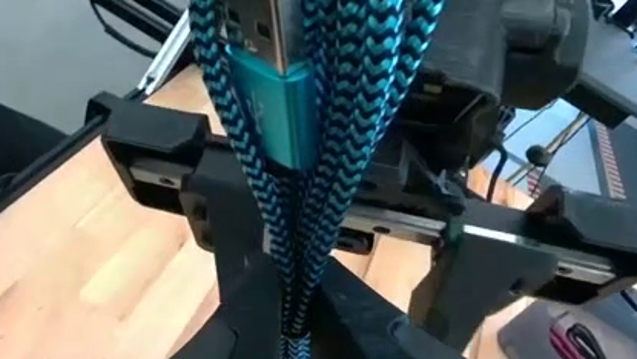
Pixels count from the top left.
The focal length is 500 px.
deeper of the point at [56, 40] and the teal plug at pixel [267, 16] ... The point at [56, 40]
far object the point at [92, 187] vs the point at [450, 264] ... The point at [92, 187]
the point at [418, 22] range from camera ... 77 millimetres
